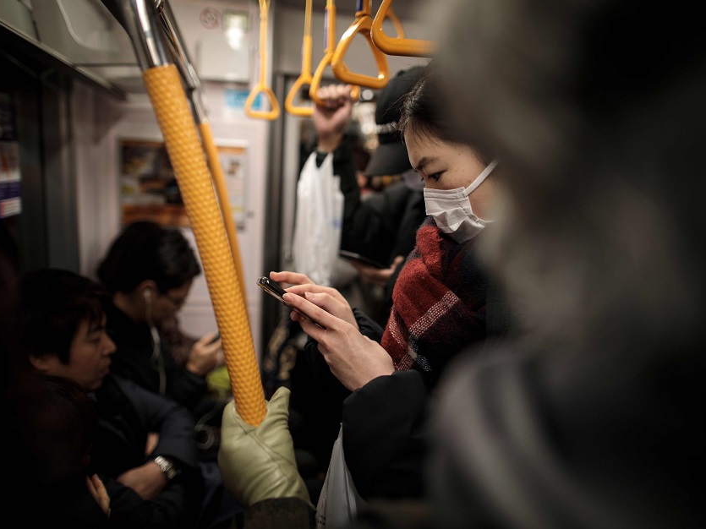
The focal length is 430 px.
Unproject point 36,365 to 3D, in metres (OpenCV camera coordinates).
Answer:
(-0.78, 0.25, 1.07)

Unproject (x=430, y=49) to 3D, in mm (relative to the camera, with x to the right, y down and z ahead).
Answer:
(81, -223, 450)

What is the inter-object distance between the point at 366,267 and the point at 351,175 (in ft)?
1.23

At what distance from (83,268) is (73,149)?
561mm

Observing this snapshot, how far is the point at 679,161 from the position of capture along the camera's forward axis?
0.92 ft

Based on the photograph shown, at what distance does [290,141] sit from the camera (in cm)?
246

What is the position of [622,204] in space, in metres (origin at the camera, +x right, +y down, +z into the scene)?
(0.18, -0.04, 0.30)

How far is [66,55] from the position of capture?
4.21 feet

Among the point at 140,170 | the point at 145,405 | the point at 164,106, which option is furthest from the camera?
the point at 140,170

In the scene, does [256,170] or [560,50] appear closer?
[560,50]

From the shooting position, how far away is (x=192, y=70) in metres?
1.11

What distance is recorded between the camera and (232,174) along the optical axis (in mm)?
2393

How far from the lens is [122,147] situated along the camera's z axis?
7.51 ft

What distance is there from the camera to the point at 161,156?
2341 mm

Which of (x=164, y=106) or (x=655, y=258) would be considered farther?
(x=164, y=106)

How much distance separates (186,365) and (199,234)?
146 centimetres

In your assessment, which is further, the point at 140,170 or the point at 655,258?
the point at 140,170

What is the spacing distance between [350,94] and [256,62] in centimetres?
116

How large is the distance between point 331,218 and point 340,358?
1200mm

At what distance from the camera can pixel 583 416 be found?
0.29m

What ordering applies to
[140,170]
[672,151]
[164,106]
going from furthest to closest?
[140,170] → [164,106] → [672,151]

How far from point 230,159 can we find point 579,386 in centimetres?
232

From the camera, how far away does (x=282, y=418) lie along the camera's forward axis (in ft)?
2.55
